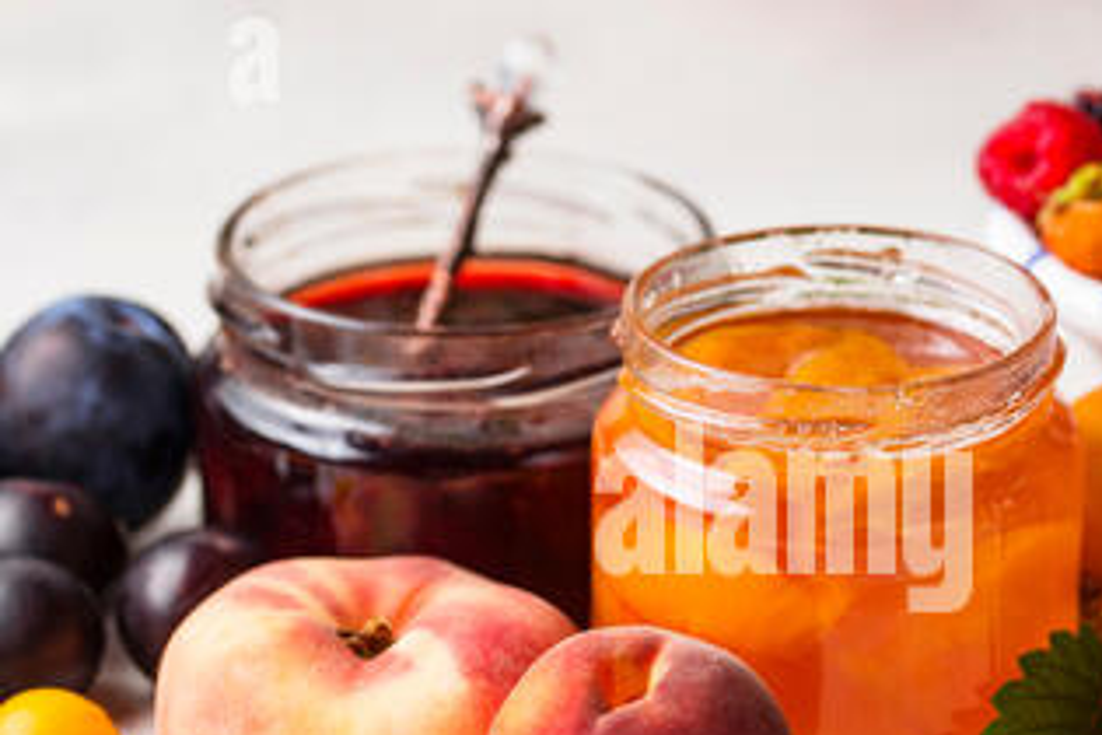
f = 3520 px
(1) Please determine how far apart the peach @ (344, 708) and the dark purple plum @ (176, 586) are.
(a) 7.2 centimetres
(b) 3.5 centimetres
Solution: (a)
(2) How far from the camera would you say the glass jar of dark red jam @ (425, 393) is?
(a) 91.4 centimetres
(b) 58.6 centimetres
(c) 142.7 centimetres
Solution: (b)
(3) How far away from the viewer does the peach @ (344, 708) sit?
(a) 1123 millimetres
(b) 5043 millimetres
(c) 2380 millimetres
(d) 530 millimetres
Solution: (d)
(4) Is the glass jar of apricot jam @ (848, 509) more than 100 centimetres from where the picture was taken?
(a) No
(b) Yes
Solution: (a)
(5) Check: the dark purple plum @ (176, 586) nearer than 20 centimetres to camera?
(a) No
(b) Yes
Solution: (a)
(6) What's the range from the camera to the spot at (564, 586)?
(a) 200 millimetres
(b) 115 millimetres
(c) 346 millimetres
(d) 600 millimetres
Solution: (d)
